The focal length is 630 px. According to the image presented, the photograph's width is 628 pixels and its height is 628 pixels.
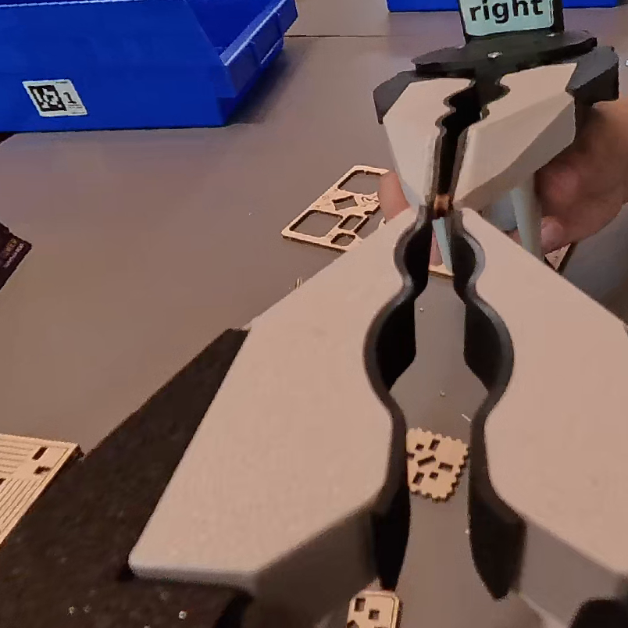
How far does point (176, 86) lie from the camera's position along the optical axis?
509 mm

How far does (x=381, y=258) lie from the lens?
0.114 meters

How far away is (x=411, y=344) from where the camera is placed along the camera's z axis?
0.111m

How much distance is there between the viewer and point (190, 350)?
1.084 feet

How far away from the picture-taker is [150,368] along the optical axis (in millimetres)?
328

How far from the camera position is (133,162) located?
0.503 metres

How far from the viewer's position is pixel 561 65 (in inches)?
8.21

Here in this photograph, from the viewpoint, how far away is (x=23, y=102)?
55.5 centimetres

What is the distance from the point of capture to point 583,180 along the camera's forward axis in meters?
0.255
